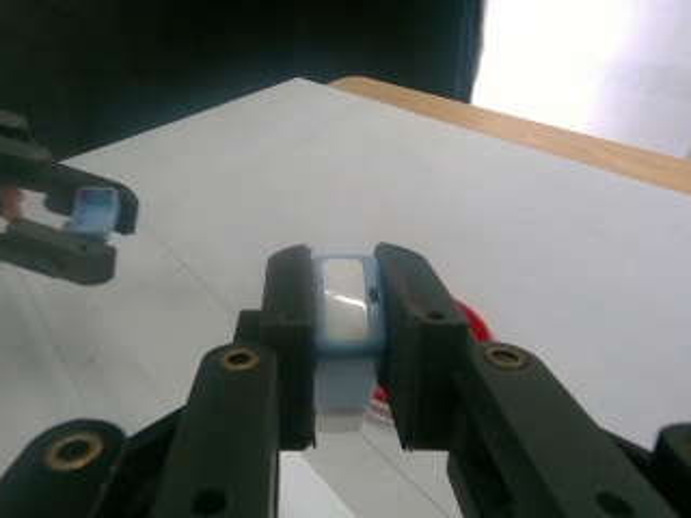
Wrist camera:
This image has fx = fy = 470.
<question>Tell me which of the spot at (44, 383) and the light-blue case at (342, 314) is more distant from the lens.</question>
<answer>the spot at (44, 383)</answer>
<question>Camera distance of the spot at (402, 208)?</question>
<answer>35.5 centimetres</answer>
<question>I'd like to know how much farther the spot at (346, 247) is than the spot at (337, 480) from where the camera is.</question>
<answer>12.5 centimetres</answer>
